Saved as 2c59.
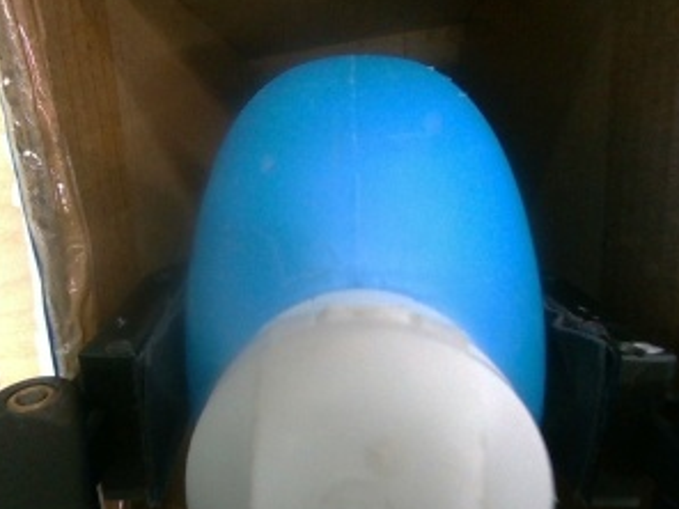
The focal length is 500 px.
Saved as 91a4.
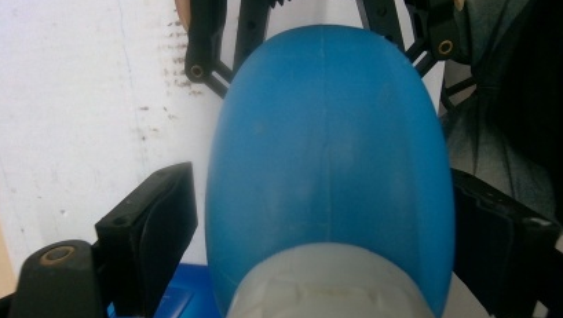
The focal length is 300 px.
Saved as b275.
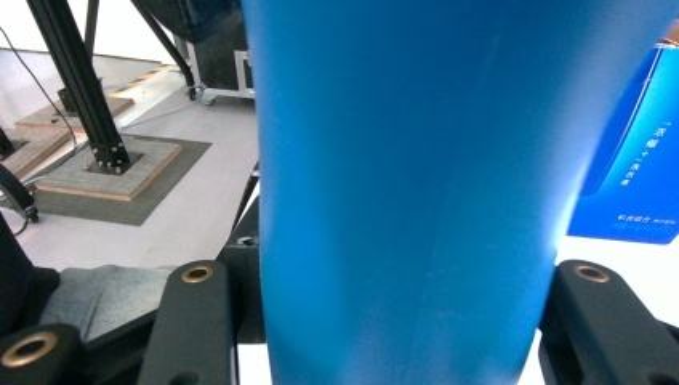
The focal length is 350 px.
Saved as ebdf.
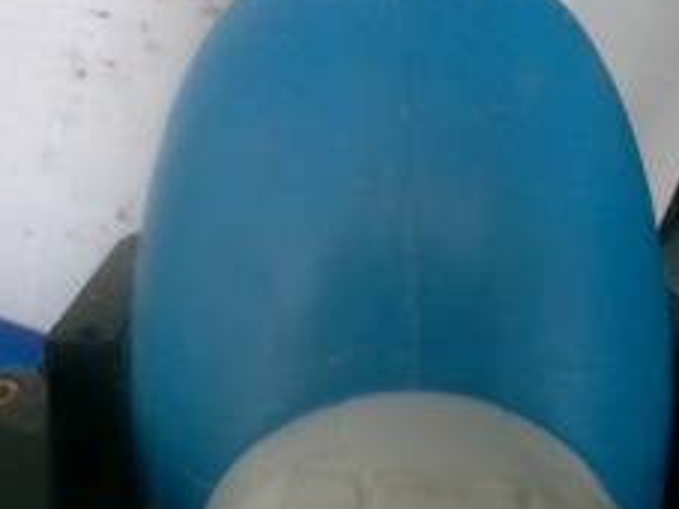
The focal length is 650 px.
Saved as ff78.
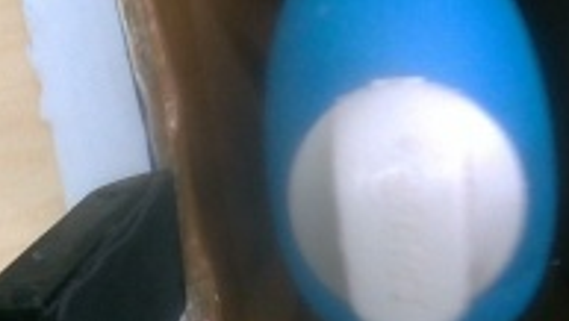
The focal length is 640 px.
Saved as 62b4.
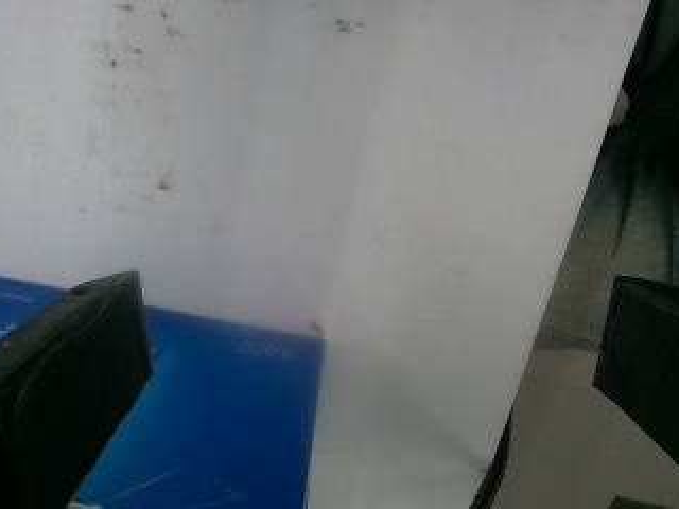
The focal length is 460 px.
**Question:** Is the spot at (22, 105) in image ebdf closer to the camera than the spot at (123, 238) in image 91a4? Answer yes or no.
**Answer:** No

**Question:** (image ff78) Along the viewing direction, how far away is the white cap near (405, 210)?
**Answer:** 8.1 cm

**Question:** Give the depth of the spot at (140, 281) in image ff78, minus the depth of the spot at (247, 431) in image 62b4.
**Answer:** -12.7 cm

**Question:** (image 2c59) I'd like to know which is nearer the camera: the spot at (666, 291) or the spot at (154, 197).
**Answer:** The spot at (666, 291)

